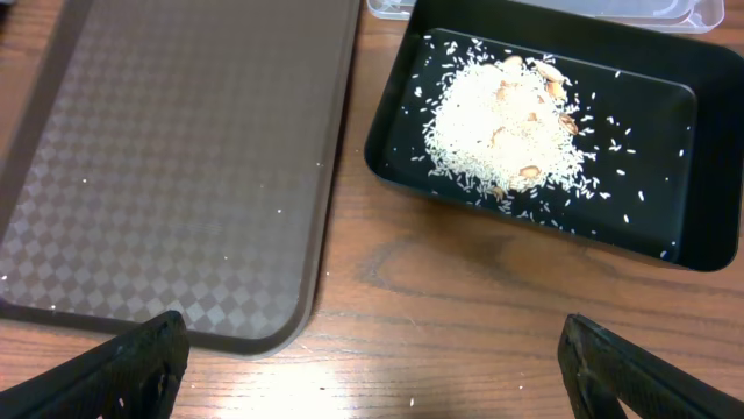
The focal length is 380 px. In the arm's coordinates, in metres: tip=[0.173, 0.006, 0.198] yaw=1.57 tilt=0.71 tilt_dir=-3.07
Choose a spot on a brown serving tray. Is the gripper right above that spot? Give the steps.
Brown serving tray: at (166, 176)
Going straight down, the gripper lands at: (386, 327)
Offset right in the image ≈ -0.197 m
Offset up in the image ≈ 0.127 m
Image right, in the arm's axes = (cos(yaw), sin(yaw)) = (cos(1.57), sin(1.57)) = (0.001, 1.000)
Image up, in the arm's axes = (-sin(yaw), cos(yaw)) = (-1.000, 0.001)
Move = offset right × image right + offset up × image up = -0.197 × (0.001, 1.000) + 0.127 × (-1.000, 0.001) = (-0.127, -0.197) m
Goal = tip + move = (0.173, 0.006) + (-0.127, -0.197) = (0.046, -0.191) m
Distance to move = √((-0.127)² + (-0.197)²) = 0.234 m
Lined up (within 0.02 m)? 0.234 ≥ 0.02, so no
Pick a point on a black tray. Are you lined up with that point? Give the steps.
Black tray: at (672, 94)
Going straight down, the gripper lands at: (386, 327)
Offset right in the image ≈ 0.255 m
Offset up in the image ≈ 0.199 m
Image right, in the arm's axes = (cos(yaw), sin(yaw)) = (cos(1.57), sin(1.57)) = (0.001, 1.000)
Image up, in the arm's axes = (-sin(yaw), cos(yaw)) = (-1.000, 0.001)
Move = offset right × image right + offset up × image up = 0.255 × (0.001, 1.000) + 0.199 × (-1.000, 0.001) = (-0.199, 0.255) m
Goal = tip + move = (0.173, 0.006) + (-0.199, 0.255) = (-0.026, 0.261) m
Distance to move = √((-0.199)² + 0.255²) = 0.323 m
Lined up (within 0.02 m)? 0.323 ≥ 0.02, so no
